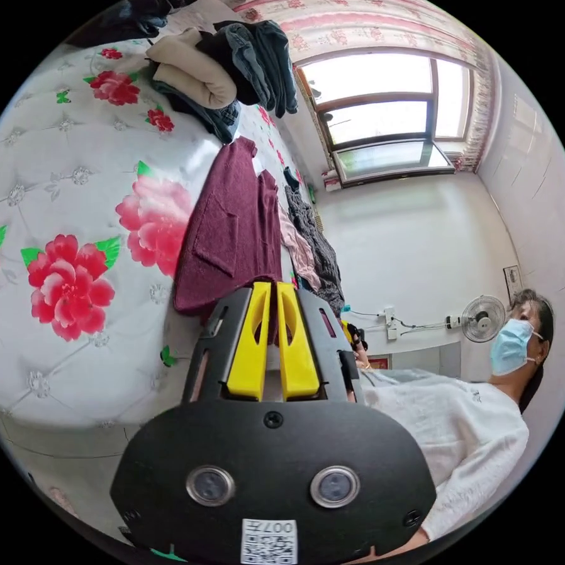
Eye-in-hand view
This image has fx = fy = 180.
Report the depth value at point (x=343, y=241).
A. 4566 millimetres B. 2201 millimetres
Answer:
B.
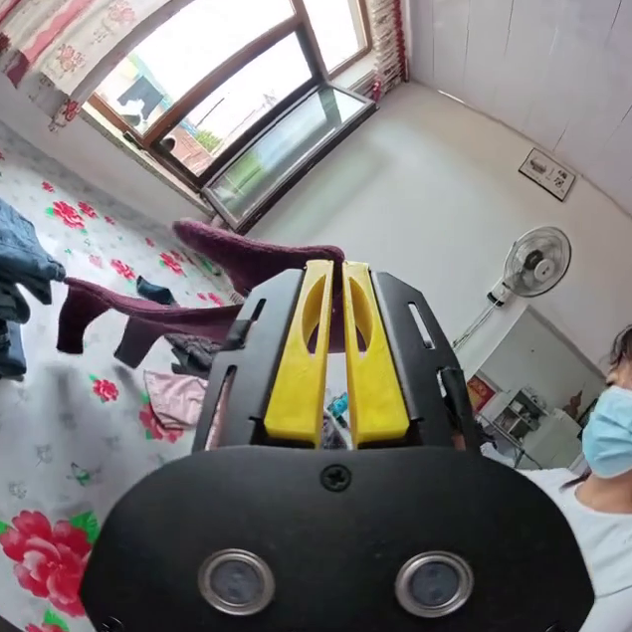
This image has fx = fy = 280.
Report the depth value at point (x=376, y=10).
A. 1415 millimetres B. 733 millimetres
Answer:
A.
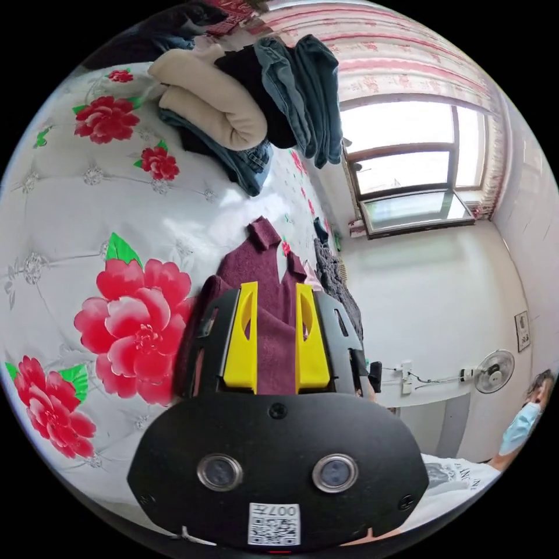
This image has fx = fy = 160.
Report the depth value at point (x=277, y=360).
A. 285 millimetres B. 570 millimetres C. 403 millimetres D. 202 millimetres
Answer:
C.
